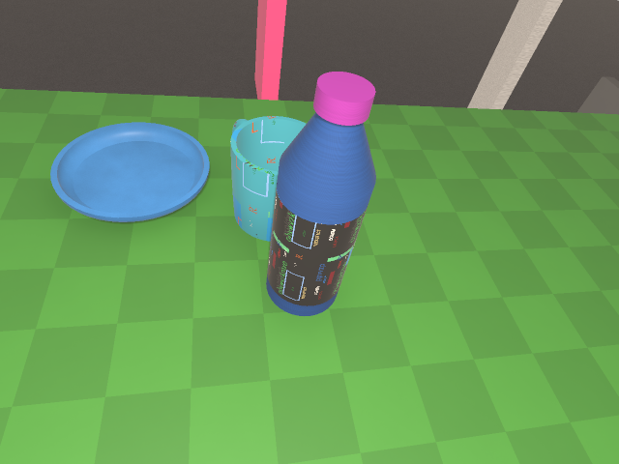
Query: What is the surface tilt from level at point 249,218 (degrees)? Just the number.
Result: 87
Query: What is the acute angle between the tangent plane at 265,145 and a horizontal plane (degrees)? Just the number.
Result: 88
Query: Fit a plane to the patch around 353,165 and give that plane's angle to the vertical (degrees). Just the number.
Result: 25
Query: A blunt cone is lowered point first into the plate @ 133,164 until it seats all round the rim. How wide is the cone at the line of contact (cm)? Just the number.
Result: 12.6
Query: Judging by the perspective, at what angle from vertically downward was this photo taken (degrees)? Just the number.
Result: 43
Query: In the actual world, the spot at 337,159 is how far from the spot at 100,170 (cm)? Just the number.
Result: 27.1
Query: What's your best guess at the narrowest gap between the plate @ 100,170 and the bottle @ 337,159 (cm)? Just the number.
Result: 9.5
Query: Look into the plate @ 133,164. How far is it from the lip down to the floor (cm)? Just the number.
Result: 1.3
